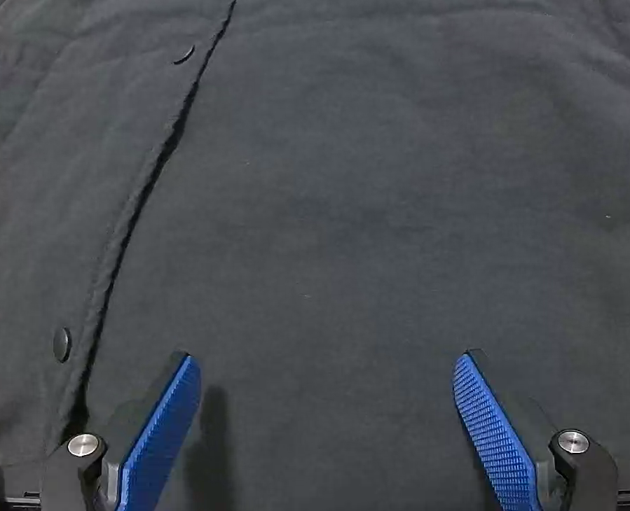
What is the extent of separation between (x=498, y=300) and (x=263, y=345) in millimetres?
69

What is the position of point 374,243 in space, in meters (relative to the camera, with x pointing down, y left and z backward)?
(-0.003, -0.018, -0.128)

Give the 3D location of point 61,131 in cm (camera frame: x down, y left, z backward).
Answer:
(-6.2, 13.0, -18.8)

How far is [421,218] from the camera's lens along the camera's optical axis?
12.7 centimetres

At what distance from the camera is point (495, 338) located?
0.109 meters

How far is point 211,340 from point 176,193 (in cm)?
5.6

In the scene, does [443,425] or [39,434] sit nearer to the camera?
[443,425]

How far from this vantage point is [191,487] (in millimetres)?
116

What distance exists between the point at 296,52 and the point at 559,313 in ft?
0.435

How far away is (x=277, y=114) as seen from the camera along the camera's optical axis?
150 mm

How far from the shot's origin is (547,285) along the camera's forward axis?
0.359 feet

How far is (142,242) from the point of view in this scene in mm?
150

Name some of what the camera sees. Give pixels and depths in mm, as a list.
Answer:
- black coat (363, 103): 141 mm

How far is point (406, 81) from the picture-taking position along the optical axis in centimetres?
13.9

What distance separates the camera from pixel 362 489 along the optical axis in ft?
0.344

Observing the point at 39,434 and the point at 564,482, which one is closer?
the point at 564,482

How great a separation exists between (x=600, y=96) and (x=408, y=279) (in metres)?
0.091

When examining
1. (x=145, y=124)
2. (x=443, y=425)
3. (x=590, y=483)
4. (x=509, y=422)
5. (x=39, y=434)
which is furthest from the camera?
(x=145, y=124)
